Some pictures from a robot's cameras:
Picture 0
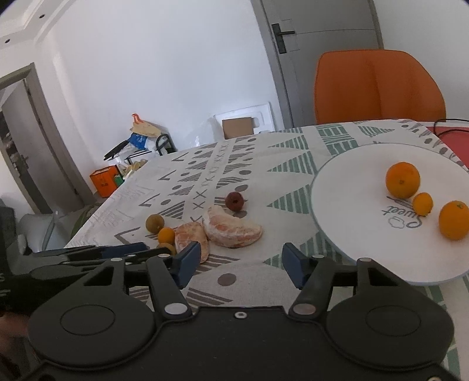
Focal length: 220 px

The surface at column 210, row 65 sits 1.441 m from the camera.
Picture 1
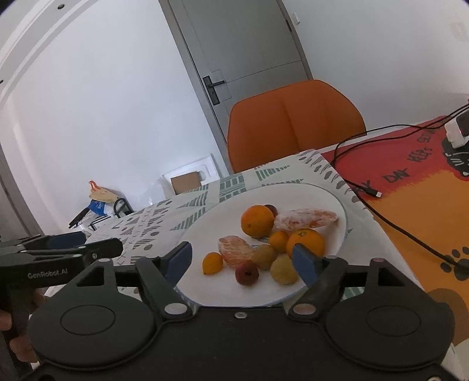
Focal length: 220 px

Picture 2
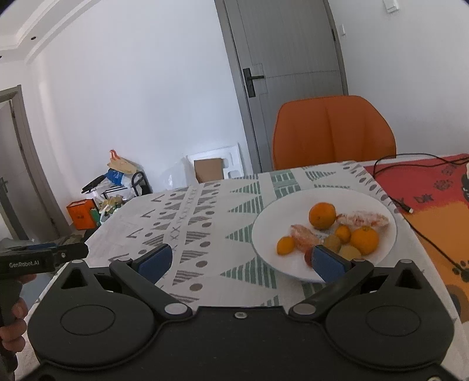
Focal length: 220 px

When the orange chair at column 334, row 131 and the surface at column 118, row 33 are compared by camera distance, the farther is the surface at column 118, row 33.
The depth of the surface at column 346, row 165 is 0.512 m.
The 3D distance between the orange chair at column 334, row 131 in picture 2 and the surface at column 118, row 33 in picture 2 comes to 1.988 m.
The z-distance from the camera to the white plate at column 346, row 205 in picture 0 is 0.210 m.
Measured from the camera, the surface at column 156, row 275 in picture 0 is 0.075 m away.
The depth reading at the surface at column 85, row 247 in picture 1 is 0.149 m.
